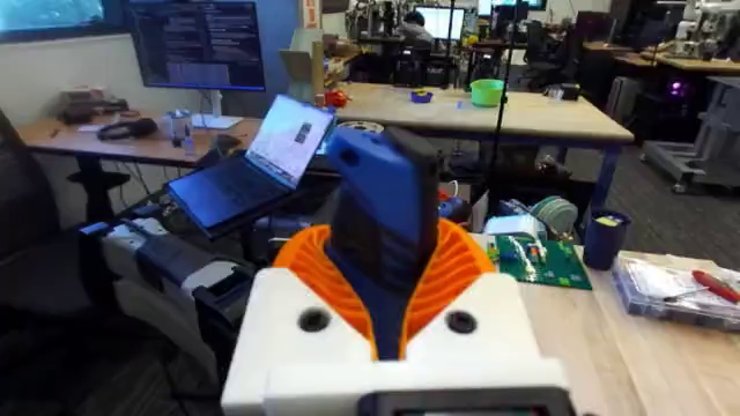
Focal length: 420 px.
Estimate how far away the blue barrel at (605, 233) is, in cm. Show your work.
Physical size ≈ 11.6 cm
Edges: (594, 268), (613, 211)
Size in pixels = √((613 - 594)² + (268 - 211)²) = 60 px
Depth = focal length × physical size / size in pixels = 420 × 11.6 / 60 = 81.2 cm
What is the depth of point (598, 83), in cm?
496.4
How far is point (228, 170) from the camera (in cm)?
120.5
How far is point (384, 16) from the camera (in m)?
4.58
